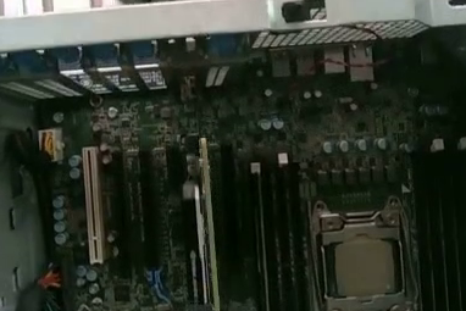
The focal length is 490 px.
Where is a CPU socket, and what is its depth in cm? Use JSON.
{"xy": [362, 273], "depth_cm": 35.9}
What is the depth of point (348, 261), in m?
0.36
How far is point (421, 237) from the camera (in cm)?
36.4
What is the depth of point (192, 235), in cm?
36.6
